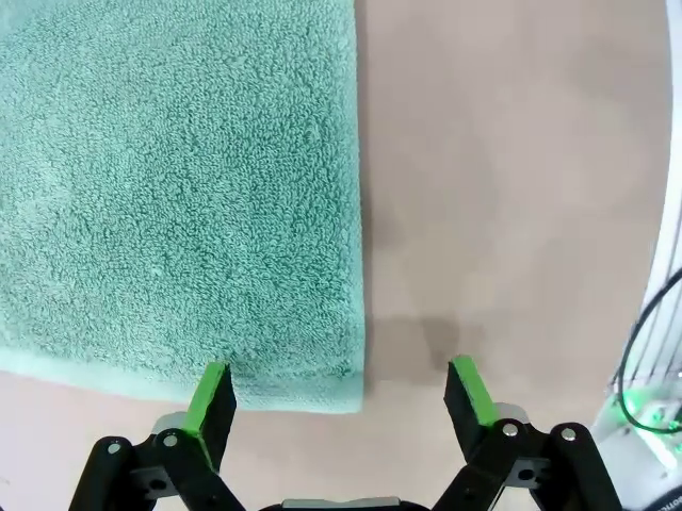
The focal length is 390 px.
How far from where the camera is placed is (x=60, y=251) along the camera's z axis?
139 millimetres

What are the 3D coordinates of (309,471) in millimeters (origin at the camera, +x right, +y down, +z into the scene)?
(-15, 106, 177)

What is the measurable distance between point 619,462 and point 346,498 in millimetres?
338

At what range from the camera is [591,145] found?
0.114m

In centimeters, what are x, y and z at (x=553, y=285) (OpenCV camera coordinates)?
(8.2, 0.9, 13.4)

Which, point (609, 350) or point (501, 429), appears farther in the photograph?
point (609, 350)

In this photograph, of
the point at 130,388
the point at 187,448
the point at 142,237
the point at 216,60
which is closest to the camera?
the point at 187,448

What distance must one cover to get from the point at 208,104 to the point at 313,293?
7.6cm

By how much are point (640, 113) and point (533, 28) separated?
54 millimetres

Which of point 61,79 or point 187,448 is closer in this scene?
point 187,448

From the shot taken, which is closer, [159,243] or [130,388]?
[159,243]

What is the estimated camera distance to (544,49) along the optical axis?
4.07 inches

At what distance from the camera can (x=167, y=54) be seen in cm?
11.0

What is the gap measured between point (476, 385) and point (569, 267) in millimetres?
60

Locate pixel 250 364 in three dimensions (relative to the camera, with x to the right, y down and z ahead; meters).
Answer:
(-0.036, 0.042, 0.152)

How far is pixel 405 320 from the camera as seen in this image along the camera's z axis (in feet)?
0.466

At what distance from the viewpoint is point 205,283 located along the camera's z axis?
0.141 metres

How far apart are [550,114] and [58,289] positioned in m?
0.215

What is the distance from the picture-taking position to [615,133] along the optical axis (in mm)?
111

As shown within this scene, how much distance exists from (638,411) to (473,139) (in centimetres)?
40.4

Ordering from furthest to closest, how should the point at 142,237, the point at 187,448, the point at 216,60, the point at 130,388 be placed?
the point at 130,388 > the point at 142,237 > the point at 216,60 > the point at 187,448

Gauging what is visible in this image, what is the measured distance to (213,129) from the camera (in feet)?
0.393

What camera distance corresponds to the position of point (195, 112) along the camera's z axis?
118mm
